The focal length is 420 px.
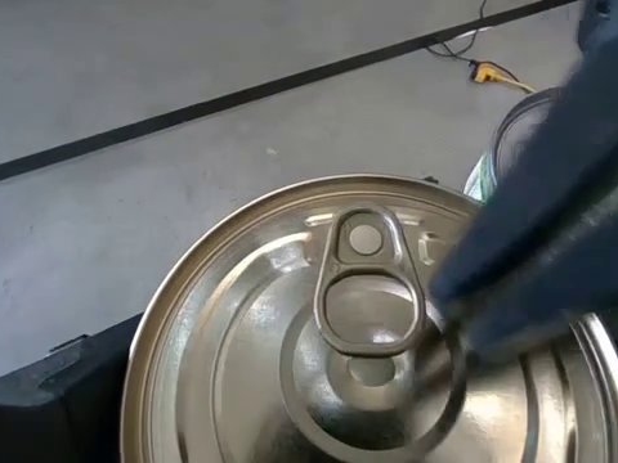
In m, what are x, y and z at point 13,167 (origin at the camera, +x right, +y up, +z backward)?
(-0.972, 0.210, -1.403)

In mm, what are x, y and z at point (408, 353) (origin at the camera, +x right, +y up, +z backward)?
(18, -22, -76)

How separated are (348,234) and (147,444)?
53 millimetres

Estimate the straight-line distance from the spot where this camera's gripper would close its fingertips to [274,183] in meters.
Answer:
1.293

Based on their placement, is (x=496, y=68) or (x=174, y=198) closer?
(x=174, y=198)

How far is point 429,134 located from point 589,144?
1.564 metres

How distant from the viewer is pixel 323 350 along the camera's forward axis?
0.077 m

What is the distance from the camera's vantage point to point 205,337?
0.079 metres

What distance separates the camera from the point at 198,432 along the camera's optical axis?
7.2cm

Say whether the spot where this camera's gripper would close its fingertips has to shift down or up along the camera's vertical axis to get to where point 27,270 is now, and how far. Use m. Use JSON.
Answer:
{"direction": "down", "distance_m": 0.092}

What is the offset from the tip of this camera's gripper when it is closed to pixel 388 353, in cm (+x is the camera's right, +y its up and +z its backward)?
(0.0, -0.2, 3.4)

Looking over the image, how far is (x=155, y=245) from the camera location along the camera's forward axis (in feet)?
4.128

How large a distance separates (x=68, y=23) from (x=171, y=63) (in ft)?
1.679

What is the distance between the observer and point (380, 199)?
9.1 cm

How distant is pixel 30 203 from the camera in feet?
4.347

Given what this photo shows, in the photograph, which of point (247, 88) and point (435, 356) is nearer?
point (435, 356)

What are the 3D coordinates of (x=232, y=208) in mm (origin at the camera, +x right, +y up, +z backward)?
(-240, 71, -1328)

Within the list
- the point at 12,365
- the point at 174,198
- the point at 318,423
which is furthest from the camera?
the point at 174,198

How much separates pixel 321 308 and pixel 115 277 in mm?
1260

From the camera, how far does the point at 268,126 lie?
4.948 feet

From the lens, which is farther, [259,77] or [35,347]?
[259,77]

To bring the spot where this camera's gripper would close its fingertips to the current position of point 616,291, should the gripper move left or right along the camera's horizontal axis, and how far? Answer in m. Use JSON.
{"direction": "right", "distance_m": 0.020}

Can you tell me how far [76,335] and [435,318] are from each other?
1248mm

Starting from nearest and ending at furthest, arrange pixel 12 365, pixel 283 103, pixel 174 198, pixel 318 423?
pixel 318 423
pixel 12 365
pixel 174 198
pixel 283 103

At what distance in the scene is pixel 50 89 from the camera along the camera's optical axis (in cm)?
158.0

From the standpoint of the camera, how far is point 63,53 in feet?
5.508

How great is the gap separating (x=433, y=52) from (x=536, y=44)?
19.45 inches
